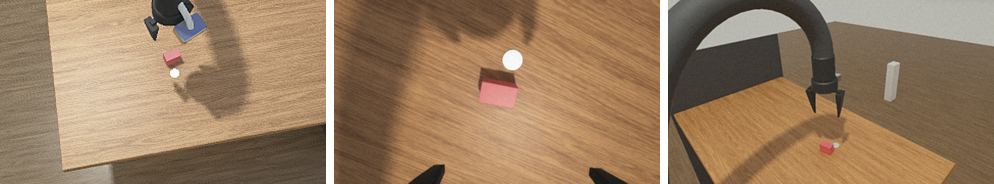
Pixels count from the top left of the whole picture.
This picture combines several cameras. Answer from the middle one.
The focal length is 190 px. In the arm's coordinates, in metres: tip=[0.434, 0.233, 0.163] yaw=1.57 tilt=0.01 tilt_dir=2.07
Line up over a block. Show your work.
Block: pixel (498, 93)
Where the gripper would land: (505, 102)
Error right in the picture ≈ -0.007 m
Error up in the picture ≈ 0.011 m
Picture right, in the arm's axes = (cos(yaw), sin(yaw)) = (cos(1.57), sin(1.57)) = (0.001, 1.000)
Picture up, in the arm's axes = (-sin(yaw), cos(yaw)) = (-1.000, 0.001)
Move = error right · picture right + error up · picture up = -0.007 · (0.001, 1.000) + 0.011 · (-1.000, 0.001) = (-0.011, -0.007) m
New position = tip + move = (0.434, 0.233) + (-0.011, -0.007) = (0.423, 0.226) m
Length of the move = √((-0.011)² + (-0.007)²) = 0.013 m
Lined up to begin with (within 0.02 m)? 0.013 < 0.02, so yes
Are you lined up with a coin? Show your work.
Coin: pixel (512, 60)
Where the gripper would land: (505, 102)
Error right in the picture ≈ 0.009 m
Error up in the picture ≈ 0.046 m
Picture right, in the arm's axes = (cos(yaw), sin(yaw)) = (cos(1.57), sin(1.57)) = (0.001, 1.000)
Picture up, in the arm's axes = (-sin(yaw), cos(yaw)) = (-1.000, 0.001)
Move = error right · picture right + error up · picture up = 0.009 · (0.001, 1.000) + 0.046 · (-1.000, 0.001) = (-0.046, 0.009) m
New position = tip + move = (0.434, 0.233) + (-0.046, 0.009) = (0.388, 0.242) m
Length of the move = √((-0.046)² + 0.009²) = 0.047 m
Lined up (within 0.02 m)? 0.047 ≥ 0.02, so no
